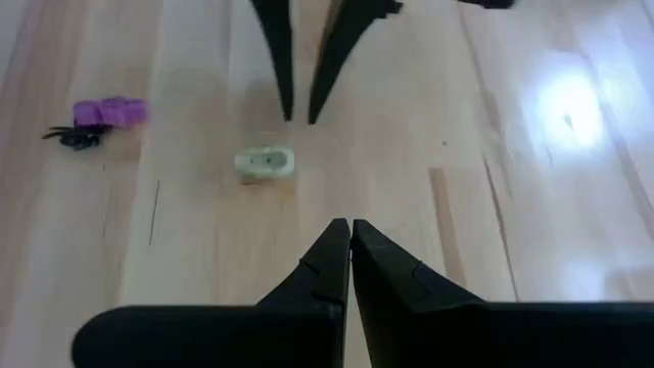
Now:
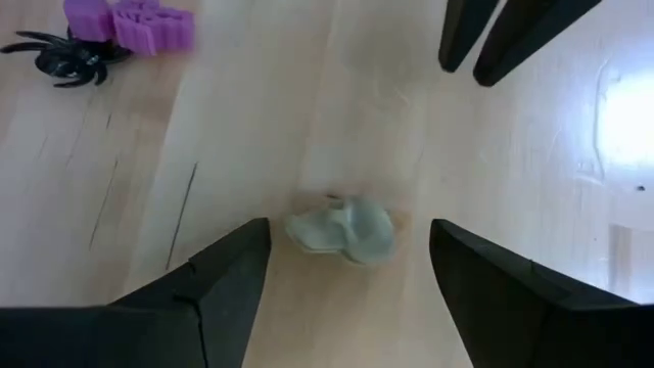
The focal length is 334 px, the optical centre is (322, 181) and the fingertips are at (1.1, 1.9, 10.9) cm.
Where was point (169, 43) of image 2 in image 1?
[132, 118]
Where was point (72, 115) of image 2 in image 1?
[80, 167]
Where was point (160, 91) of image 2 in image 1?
[131, 146]
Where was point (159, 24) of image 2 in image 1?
[126, 108]
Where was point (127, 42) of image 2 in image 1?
[110, 121]
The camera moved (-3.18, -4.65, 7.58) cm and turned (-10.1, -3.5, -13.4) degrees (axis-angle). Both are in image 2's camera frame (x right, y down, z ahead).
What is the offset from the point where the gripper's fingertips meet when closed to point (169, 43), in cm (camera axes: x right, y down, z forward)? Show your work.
In image 1: (132, 118)
Lens distortion: small, but the shift is too small to rely on once the turn is undone
Estimated depth ≈ 10.6 cm
Right of the camera = (x − centre x) × depth ÷ focal length = (169 − 322) × 10.6 ÷ 334 = -4.9 cm
Down from the camera = (y − centre y) × depth ÷ focal length = (43 − 181) × 10.6 ÷ 334 = -4.4 cm
Offset = (right, down, depth) − fingertips = (-4.9, -4.4, 10.6) − (1.1, 1.9, 10.9) = (-6.0, -6.3, -0.3) cm
Between the fingers? no
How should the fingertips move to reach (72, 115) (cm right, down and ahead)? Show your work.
In image 1: (80, 167)
Lens distortion: small
Corrected for the turn = (80, 167) rotated by (10.1, 3.5, 13.4) degrees = (118, 55)
Disparity in y = 55 − 115 = -60 px
Pixels from centre = 55 − 181 = -126 px
Depth = (focal length × move down − pixels from centre × move ahead) ÷ disparity = (334 × (-4.65) − (-126) × 7.58) ÷ (-60) = (-1553.1 − (-955.08)) ÷ (-60) = -598.02 ÷ (-60) = 10.0 cm
Right of the camera = (x − centre x) × depth ÷ focal length = (72 − 322) × 10.0 ÷ 334 = -7.5 cm
Down from the camera = (y − centre y) × depth ÷ focal length = (115 − 181) × 10.0 ÷ 334 = -2.0 cm
Offset = (right, down, depth) − fingertips = (-7.5, -2.0, 10.0) − (1.1, 1.9, 10.9) = (-8.6, -3.9, -0.9) cm
Between the fingers? no
